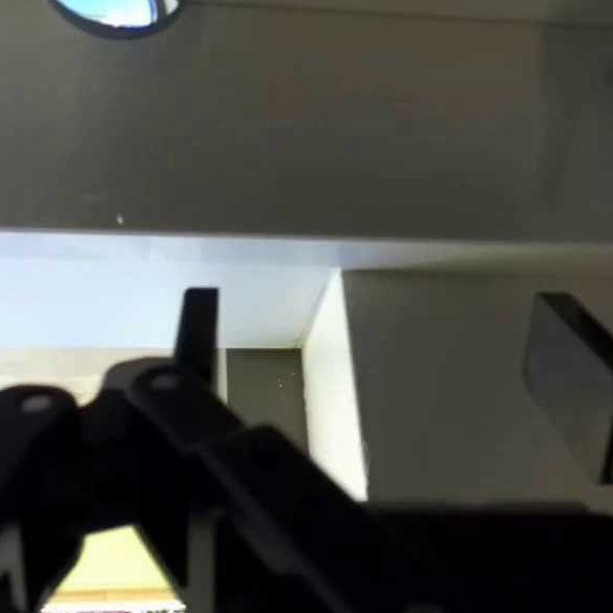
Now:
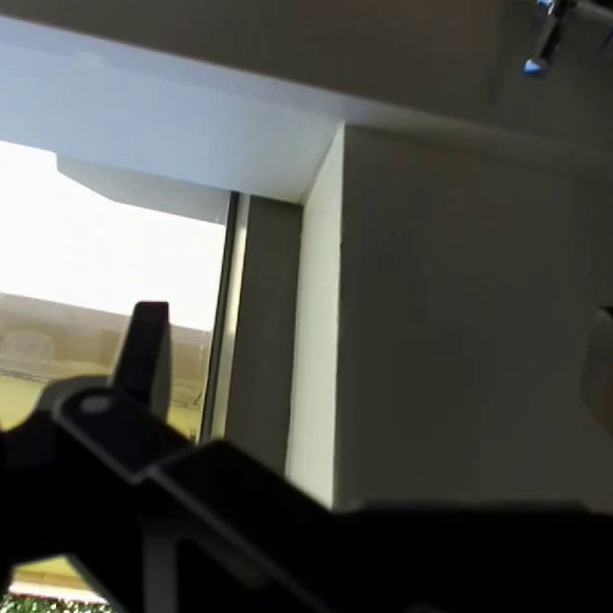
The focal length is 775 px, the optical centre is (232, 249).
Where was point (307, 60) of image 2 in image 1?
[270, 193]
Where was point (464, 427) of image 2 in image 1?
out of view
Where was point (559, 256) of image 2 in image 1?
out of view
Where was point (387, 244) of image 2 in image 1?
[438, 462]
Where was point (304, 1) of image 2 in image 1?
[253, 91]
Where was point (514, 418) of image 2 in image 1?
out of view
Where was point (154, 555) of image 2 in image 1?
on the gripper
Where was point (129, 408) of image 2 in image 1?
on the gripper
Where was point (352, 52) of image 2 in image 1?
[336, 161]
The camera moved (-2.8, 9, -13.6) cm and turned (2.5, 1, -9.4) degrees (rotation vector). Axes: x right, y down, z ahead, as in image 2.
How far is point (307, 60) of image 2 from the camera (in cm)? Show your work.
Same point in image 1: (270, 193)
Lens distortion: small
Corrected for the turn = (270, 193) rotated by (-2.5, -1, 9.4) degrees = (262, 233)
Disparity in y = 233 − 60 = 173 px
Pixels from centre = 233 − 249 = -16 px
Depth = (focal length × move down − pixels from centre × move ahead) ÷ disparity = (775 × 9 − (-16) × (-13.6)) ÷ 173 = (6975 − 217.6) ÷ 173 = 6757.4 ÷ 173 = 39.1 cm
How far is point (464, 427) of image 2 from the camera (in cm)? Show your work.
Same point in image 1: out of view, so can't triangulate
Estimated depth ≈ 33.8 cm
